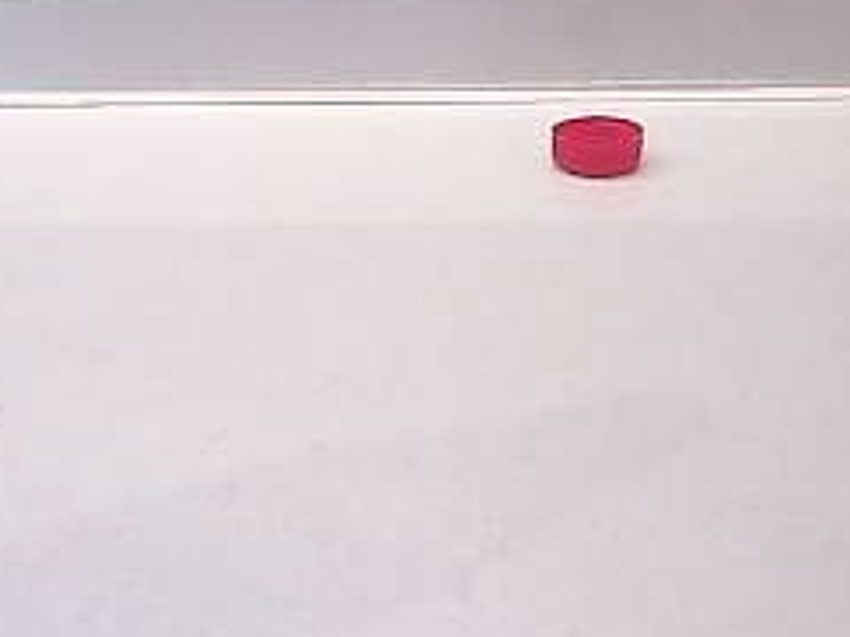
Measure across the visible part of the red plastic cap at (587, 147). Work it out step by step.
True span ≈ 3.1 cm
Endpoints: (554, 147), (641, 147)
Span in the image = 641 − 554 = 87 px
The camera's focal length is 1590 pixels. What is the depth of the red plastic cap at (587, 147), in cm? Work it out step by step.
Depth = focal length × true span / span in the image = 1590 × 3.1 / 87 = 56.7 cm
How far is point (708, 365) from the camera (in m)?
0.427
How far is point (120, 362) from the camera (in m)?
0.435
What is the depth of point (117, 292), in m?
0.477
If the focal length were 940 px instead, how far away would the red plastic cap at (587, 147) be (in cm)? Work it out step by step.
Depth = focal length × true span / span in the image = 940 × 3.1 / 87 = 33.5 cm
